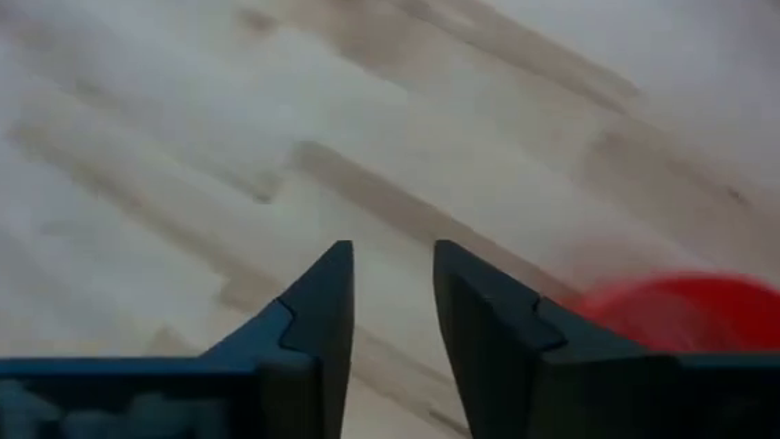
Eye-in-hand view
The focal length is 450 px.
Question: How far must the fingertips go to be at the red mini bowl at <684, 312>? Tell me briefly.
Answer: The gap from the gripper tips to the red mini bowl at <684, 312> is around 0.168m.

